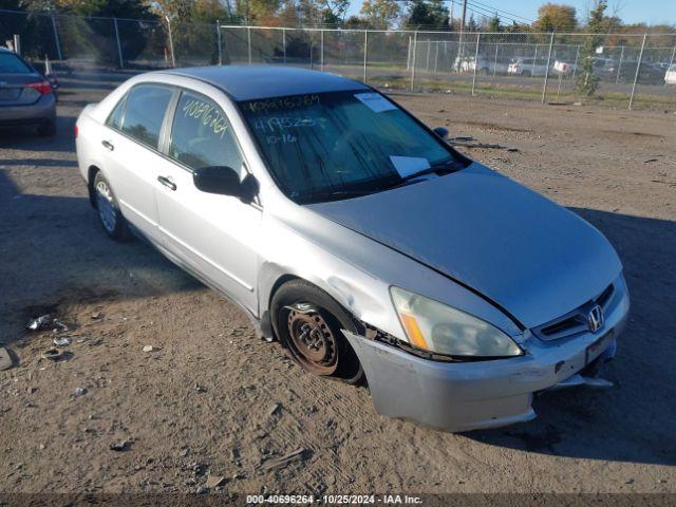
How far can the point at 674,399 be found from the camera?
10.3 ft

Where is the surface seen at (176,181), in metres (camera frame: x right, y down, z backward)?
(-1.14, -0.51, -3.94)

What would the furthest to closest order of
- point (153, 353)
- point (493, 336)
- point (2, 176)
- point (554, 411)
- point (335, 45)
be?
1. point (335, 45)
2. point (2, 176)
3. point (153, 353)
4. point (554, 411)
5. point (493, 336)

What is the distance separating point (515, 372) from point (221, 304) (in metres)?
2.43

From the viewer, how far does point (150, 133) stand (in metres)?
4.36

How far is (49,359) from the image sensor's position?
352 cm

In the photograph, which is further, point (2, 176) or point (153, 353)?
point (2, 176)

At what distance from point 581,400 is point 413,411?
1.12 meters

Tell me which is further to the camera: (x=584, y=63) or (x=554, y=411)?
(x=584, y=63)

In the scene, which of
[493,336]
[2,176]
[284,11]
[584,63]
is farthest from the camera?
[284,11]

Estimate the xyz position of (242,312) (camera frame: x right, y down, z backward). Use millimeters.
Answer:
(-700, 429, -4074)

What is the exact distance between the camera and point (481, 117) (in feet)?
47.8

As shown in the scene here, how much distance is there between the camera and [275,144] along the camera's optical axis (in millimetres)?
3537

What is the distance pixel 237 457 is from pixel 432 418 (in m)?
0.97

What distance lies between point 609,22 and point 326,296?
30627 millimetres

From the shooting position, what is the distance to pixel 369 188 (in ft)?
11.5

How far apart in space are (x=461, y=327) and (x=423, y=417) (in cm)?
48

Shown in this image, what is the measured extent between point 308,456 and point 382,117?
2547 mm

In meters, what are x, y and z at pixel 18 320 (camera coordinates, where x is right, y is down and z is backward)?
(-2.29, 0.48, -3.99)

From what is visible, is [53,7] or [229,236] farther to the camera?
[53,7]

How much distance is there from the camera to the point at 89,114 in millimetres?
5508

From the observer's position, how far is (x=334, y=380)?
3248 millimetres

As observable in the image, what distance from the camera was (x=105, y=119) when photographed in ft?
16.8
